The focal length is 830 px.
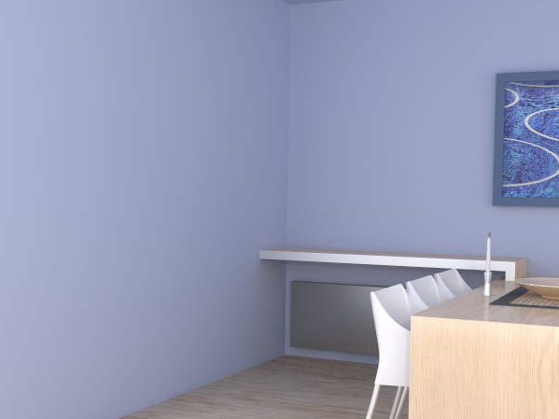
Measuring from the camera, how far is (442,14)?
588 centimetres

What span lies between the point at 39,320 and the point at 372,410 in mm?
1630

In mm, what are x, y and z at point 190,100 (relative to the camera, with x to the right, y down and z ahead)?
(-543, -668, 5127)

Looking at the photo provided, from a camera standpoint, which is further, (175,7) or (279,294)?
(279,294)

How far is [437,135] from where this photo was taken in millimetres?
5894

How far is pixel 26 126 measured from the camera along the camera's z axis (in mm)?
3862

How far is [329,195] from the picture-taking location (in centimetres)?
625

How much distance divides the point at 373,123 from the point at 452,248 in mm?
1085

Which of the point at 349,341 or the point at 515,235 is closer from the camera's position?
the point at 515,235

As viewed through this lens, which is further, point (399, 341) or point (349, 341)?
point (349, 341)

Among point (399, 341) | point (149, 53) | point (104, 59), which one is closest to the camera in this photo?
point (399, 341)

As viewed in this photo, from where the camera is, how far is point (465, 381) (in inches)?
136

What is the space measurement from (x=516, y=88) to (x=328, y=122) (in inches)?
55.8

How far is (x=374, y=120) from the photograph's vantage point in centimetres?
610

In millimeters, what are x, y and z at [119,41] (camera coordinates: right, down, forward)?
(-850, -894, 4481)

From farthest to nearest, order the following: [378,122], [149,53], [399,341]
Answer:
[378,122] > [149,53] > [399,341]

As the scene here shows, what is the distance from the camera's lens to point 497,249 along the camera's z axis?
5705 millimetres

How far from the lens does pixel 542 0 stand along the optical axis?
5.58 meters

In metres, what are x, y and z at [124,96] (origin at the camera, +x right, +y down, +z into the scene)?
(-0.84, -0.61, 4.52)

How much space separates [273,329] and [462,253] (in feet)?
5.01

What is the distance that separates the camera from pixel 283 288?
20.9 feet

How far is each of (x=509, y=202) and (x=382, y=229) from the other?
37.6 inches

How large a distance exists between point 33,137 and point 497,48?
3.30 meters
